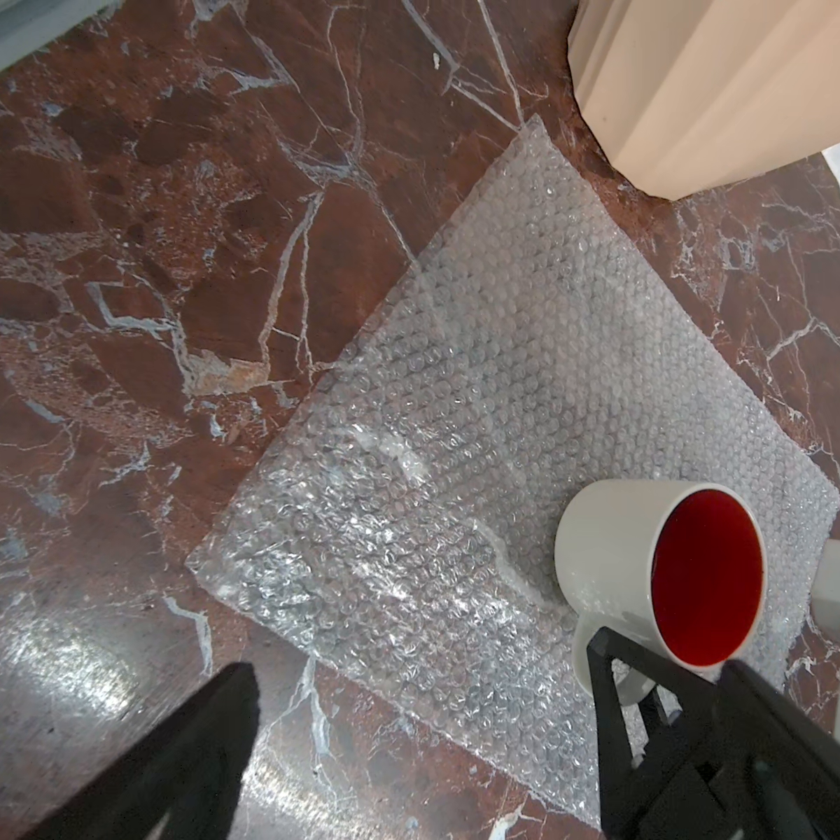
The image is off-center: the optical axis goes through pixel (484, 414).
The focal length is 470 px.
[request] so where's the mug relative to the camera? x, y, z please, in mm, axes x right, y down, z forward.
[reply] [64, 65, 240]
